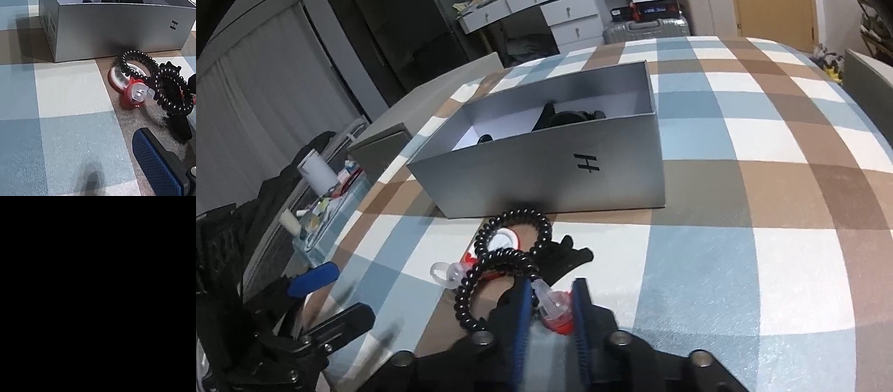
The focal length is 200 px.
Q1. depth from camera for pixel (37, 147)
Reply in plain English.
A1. The camera is 0.141 meters from pixel (37, 147).

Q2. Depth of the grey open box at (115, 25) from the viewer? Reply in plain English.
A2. The depth is 0.187 meters.

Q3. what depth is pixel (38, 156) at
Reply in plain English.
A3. Maybe 0.137 meters.

